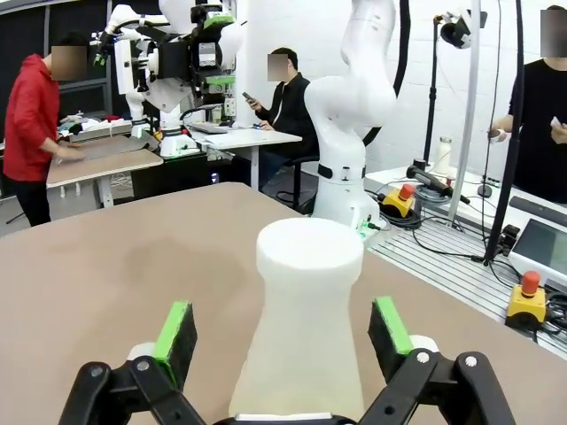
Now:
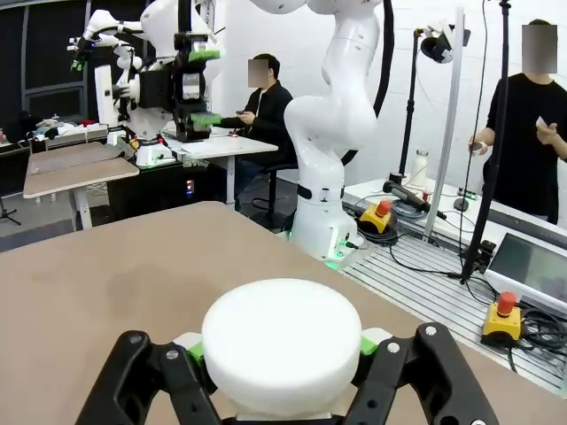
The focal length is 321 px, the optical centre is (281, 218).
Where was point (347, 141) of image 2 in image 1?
[368, 118]
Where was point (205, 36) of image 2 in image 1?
[220, 6]
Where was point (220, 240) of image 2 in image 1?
[240, 216]
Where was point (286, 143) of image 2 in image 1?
[310, 136]
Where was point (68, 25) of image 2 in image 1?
[90, 21]
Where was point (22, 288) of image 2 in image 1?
[39, 261]
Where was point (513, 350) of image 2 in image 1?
[538, 333]
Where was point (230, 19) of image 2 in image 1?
[252, 16]
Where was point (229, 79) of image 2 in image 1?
[252, 74]
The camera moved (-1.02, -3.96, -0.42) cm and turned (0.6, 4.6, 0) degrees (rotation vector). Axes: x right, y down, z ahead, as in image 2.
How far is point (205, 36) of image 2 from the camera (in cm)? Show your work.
Match in image 1: (220, 6)
Lens distortion: too large to triangulate
Depth by eye ≈ 30.3 cm
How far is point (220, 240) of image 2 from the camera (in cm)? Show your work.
Match in image 1: (240, 216)
Lens distortion: small
Corrected for the turn = (240, 216) rotated by (-0.6, -4.6, 0) degrees = (213, 219)
Shift in y = 219 − 240 = -21 px
Pixels from centre = 219 − 218 = 1 px
Depth = (focal length × move down − pixels from centre × move ahead) ÷ shift = (321 × (-3.96) − 1 × (-0.42)) ÷ (-21) = (-1271.16 − (-0.42)) ÷ (-21) = -1270.74 ÷ (-21) = 60.5 cm
